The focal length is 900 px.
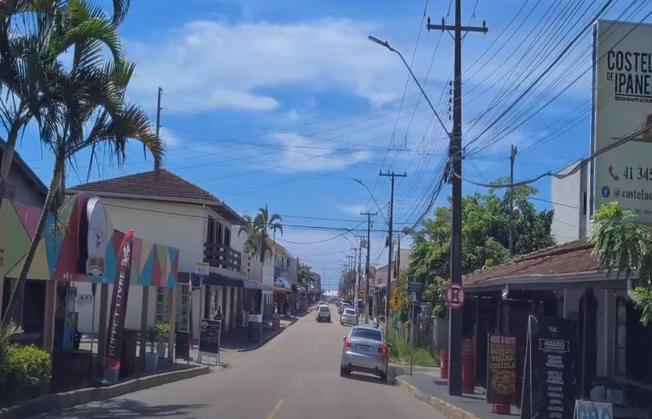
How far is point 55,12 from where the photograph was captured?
52.4 ft

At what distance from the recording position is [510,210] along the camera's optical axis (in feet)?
129

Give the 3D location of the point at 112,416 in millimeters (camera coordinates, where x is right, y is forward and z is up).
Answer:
(-3665, 15484, -3571)

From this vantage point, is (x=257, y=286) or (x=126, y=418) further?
(x=257, y=286)

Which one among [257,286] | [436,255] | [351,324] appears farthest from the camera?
[351,324]

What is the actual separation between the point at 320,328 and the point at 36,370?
55.6 meters

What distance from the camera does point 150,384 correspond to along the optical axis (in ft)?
73.5

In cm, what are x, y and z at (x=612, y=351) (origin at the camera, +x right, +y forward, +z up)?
(554, 1729, -275)

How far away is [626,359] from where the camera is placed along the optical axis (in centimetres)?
1643

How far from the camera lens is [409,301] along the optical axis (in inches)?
1673

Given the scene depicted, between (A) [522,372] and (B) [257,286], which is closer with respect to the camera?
(A) [522,372]

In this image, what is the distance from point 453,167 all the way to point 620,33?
35.2 feet

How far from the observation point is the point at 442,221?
41671 millimetres

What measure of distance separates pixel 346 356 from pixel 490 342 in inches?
450

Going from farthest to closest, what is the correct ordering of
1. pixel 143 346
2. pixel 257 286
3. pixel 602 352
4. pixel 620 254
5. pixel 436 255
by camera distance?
pixel 257 286, pixel 436 255, pixel 143 346, pixel 602 352, pixel 620 254

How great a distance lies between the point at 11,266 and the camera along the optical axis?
1793 centimetres

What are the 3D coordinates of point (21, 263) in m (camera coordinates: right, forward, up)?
(-6.13, 18.14, -1.09)

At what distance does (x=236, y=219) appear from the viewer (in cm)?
5137

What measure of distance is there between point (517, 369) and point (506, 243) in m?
20.3

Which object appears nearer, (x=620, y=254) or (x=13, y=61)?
(x=620, y=254)

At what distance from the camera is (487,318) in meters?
28.5

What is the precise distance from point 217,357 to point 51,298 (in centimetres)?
1141

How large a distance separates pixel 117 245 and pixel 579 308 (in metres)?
12.2
